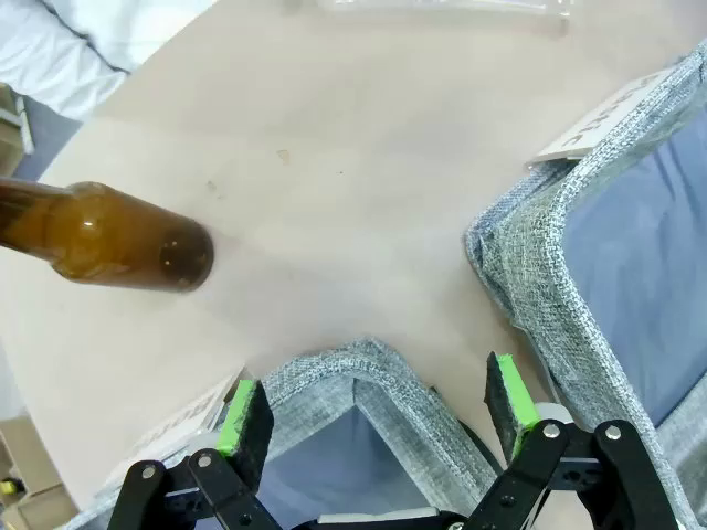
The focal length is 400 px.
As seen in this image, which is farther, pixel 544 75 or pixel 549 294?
pixel 544 75

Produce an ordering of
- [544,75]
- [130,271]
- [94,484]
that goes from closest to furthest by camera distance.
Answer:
[130,271] → [544,75] → [94,484]

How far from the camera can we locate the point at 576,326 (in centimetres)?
12.1

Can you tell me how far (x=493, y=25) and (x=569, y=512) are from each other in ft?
1.190

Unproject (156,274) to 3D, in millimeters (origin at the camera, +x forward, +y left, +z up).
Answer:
(214, 115, -2)

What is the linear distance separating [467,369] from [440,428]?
78 mm

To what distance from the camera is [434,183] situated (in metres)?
0.249

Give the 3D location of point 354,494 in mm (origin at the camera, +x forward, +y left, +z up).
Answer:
(237, 0, -147)

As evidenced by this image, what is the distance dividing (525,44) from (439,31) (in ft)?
0.216

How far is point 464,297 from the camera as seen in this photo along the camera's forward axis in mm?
240

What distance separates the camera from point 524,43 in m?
0.246

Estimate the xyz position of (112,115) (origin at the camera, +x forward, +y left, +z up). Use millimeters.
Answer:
(297, 218, 141)

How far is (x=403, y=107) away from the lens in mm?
256

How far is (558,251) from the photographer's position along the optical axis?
119 mm

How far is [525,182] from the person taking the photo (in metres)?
0.237

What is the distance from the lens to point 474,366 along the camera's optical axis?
0.236 meters

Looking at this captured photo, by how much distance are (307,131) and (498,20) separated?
0.172m

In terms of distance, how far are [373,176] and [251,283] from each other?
107 millimetres

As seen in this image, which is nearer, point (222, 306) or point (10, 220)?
point (10, 220)

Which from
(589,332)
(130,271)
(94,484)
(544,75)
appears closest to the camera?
(589,332)

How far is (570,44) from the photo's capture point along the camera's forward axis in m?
0.240

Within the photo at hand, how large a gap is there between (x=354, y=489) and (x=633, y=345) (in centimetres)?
20.5

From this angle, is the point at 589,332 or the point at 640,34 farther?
the point at 640,34
